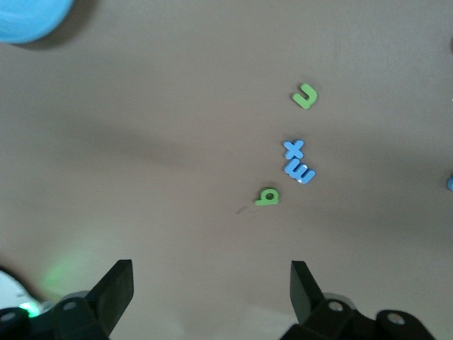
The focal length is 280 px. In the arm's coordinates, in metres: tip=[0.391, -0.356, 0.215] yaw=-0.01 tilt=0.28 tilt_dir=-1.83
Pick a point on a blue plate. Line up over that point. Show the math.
Blue plate: at (27, 20)
Spot straight below the gripper: (232, 159)
Offset right in the picture ~ -0.236 m
Offset up in the picture ~ 0.174 m
Picture right, in the arm's axes = (cos(yaw), sin(yaw)) = (cos(-0.01), sin(-0.01)) = (1.000, -0.010)
Picture up, in the arm's axes = (-sin(yaw), cos(yaw)) = (0.010, 1.000)
Move = offset right * picture right + offset up * picture up = -0.236 * (1.000, -0.010) + 0.174 * (0.010, 1.000) = (-0.234, 0.176) m
New position = tip + move = (0.391, -0.356) + (-0.234, 0.176) = (0.157, -0.180) m
Distance to move = sqrt((-0.234)**2 + 0.176**2) = 0.293 m
Lined up before the move (within 0.02 m)? 0.293 >= 0.02, so no
